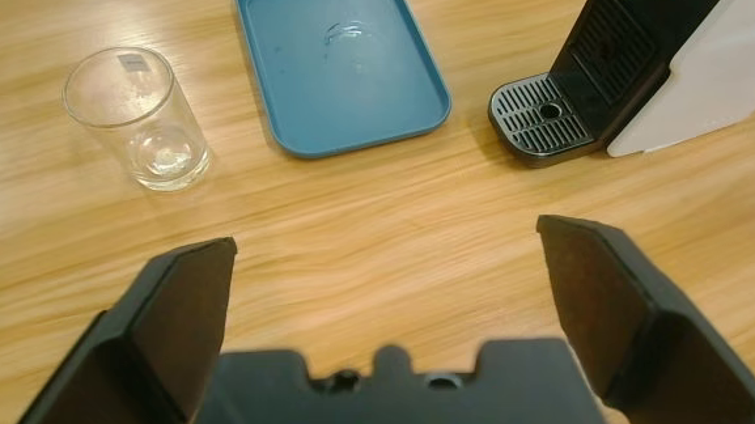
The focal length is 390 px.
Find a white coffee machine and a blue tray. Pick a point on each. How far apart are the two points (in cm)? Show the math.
White coffee machine: at (675, 51), depth ~ 25.1 cm
Blue tray: at (350, 79), depth ~ 37.7 cm
Difference across the image ~ 22.7 cm
Depth difference = 37.7 - 25.1 = 12.6 cm
Distance = sqrt(difference across the image**2 + depth difference**2) = sqrt(22.7**2 + 12.6**2) = 26.0 cm
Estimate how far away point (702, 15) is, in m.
0.226
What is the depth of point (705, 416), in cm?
6.5
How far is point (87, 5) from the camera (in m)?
0.390
